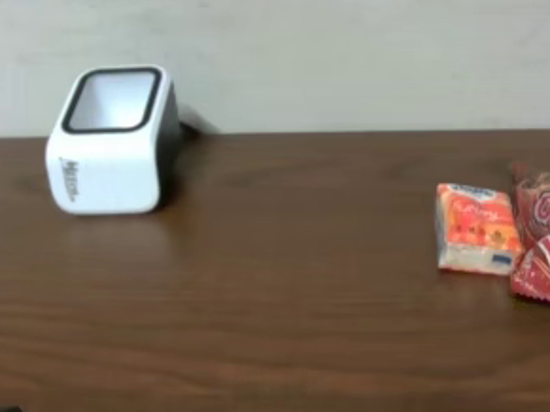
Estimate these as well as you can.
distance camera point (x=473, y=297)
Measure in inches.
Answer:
Roughly 14.7 inches from the viewpoint.
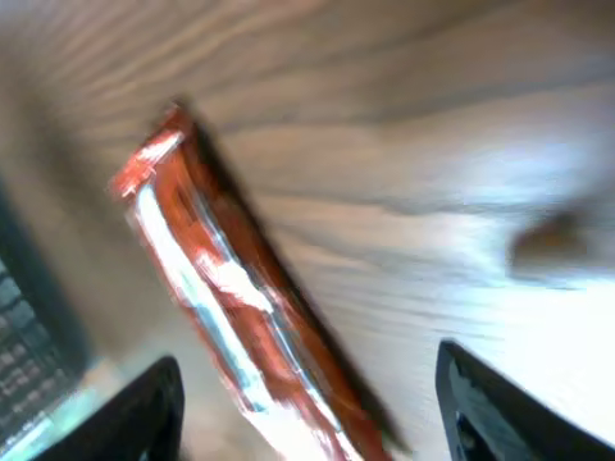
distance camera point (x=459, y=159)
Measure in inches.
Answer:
Roughly 3.8 inches from the viewpoint.
